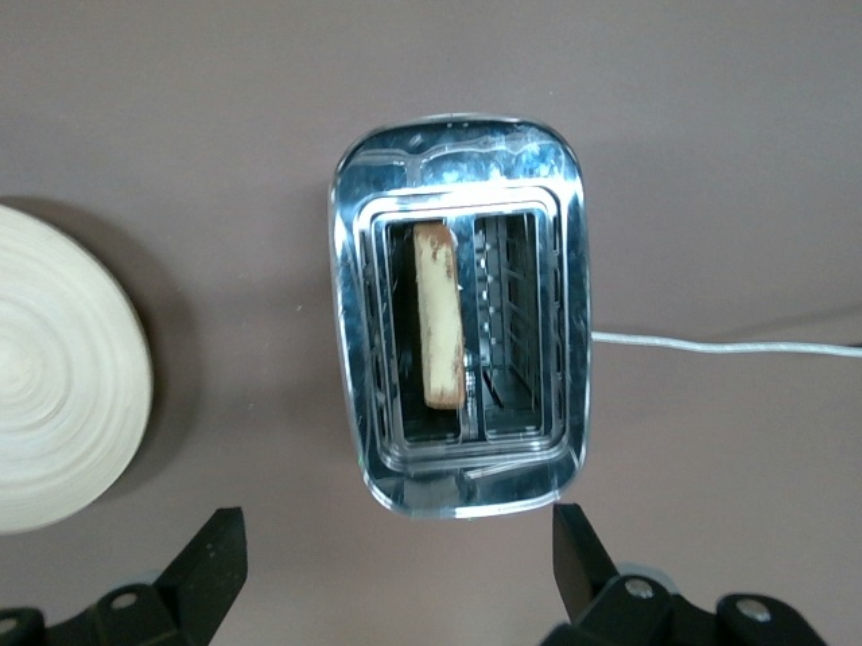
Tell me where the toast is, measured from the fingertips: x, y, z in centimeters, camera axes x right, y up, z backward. (1.5, 6.4, -11.8)
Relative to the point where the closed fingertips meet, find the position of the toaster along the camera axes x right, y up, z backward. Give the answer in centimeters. (2.5, 15.2, -13.1)
